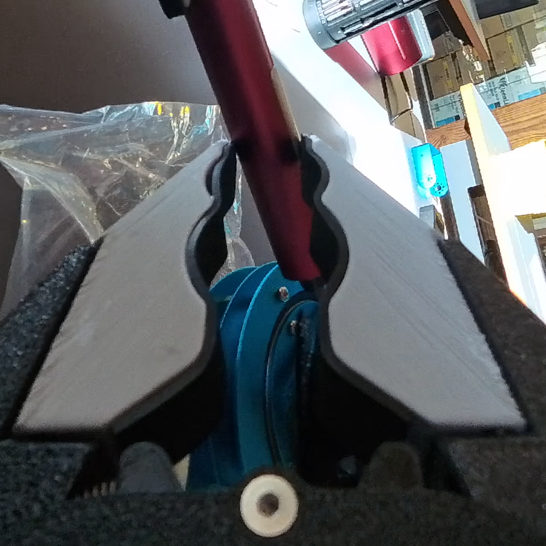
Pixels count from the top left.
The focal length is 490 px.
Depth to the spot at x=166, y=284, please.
0.086m
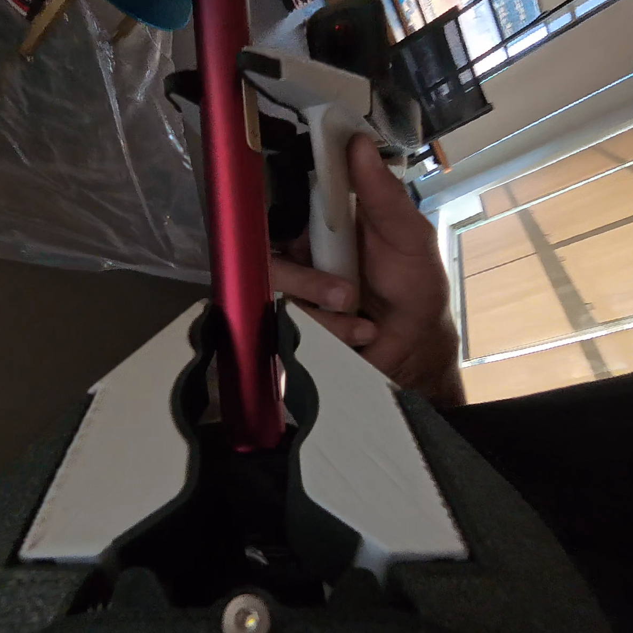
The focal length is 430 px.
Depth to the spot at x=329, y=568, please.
0.072m
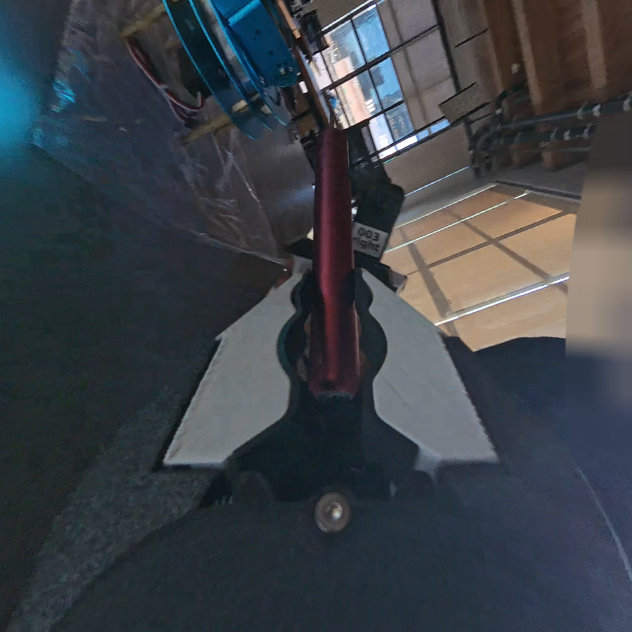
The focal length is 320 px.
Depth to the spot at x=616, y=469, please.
0.212m
